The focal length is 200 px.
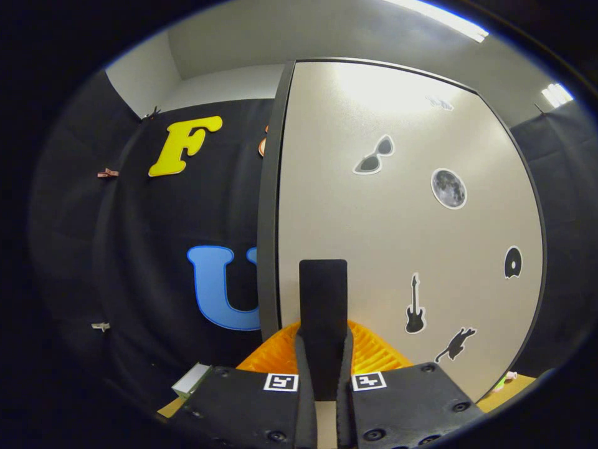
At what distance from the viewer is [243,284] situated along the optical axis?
539mm

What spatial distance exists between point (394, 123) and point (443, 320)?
230mm

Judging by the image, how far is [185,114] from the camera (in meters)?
0.649

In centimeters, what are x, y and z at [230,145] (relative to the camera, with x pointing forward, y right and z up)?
(61.7, -24.6, 30.9)

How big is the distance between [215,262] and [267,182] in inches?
18.54

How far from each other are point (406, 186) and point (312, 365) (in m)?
0.174

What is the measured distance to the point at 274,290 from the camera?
0.137 m

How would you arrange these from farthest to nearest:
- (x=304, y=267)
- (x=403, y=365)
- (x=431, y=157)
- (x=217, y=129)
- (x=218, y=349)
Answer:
(x=217, y=129), (x=218, y=349), (x=431, y=157), (x=304, y=267), (x=403, y=365)

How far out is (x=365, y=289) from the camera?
138mm

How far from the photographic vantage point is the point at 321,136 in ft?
0.553

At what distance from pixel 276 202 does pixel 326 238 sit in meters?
0.051

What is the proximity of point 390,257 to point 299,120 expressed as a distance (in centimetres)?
16.9

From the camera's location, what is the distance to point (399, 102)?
0.180 meters

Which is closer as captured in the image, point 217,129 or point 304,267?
point 304,267

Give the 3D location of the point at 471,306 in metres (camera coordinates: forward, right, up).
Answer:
(0.123, 0.166, -0.091)

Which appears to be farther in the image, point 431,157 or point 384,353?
point 431,157

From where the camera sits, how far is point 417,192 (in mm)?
152

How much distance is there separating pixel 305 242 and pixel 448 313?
152 mm

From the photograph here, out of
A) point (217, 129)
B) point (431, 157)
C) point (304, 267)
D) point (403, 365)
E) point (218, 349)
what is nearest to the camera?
point (403, 365)

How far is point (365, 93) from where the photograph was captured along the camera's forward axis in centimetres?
18.5

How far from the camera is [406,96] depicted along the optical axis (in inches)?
7.26

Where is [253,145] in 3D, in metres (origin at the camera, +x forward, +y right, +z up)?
(0.624, -0.163, 0.305)

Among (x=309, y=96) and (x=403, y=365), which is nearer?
(x=403, y=365)
